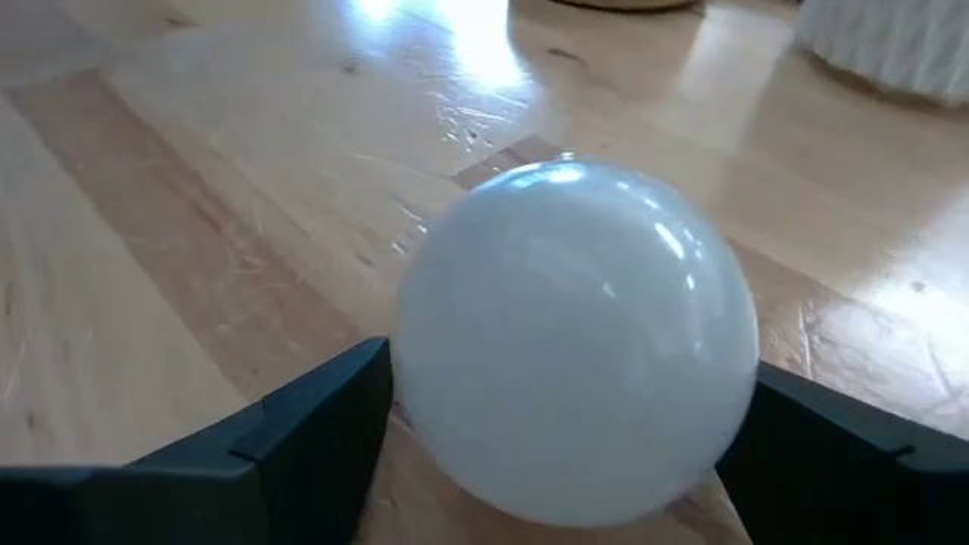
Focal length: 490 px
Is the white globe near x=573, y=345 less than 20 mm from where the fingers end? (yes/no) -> no
